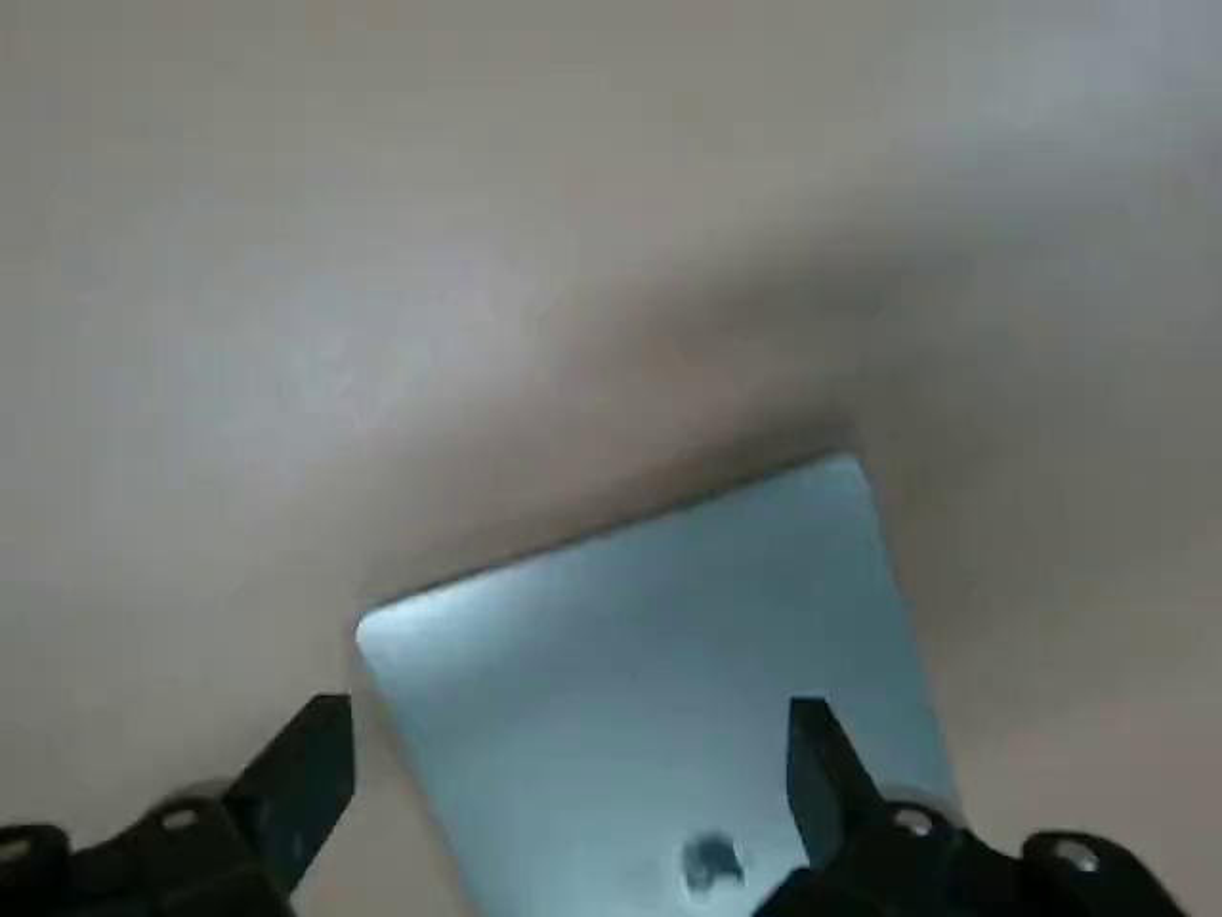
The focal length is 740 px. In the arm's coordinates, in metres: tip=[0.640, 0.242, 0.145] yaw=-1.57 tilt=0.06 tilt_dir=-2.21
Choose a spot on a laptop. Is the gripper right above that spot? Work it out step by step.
Laptop: pixel (587, 696)
Going straight down, the gripper lands at: (582, 536)
Offset right in the picture ≈ 0.001 m
Offset up in the picture ≈ -0.068 m
Picture right, in the arm's axes = (cos(yaw), sin(yaw)) = (cos(-1.57), sin(-1.57)) = (0.001, -1.000)
Picture up, in the arm's axes = (-sin(yaw), cos(yaw)) = (1.000, 0.001)
Move = offset right × picture right + offset up × picture up = 0.001 × (0.001, -1.000) + (-0.068) × (1.000, 0.001) = (-0.068, -0.001) m
Target = tip + move = (0.640, 0.242) + (-0.068, -0.001) = (0.572, 0.241) m
Distance to move = √((-0.068)² + (-0.001)²) = 0.068 m
Lined up (within 0.02 m)? 0.068 ≥ 0.02, so no
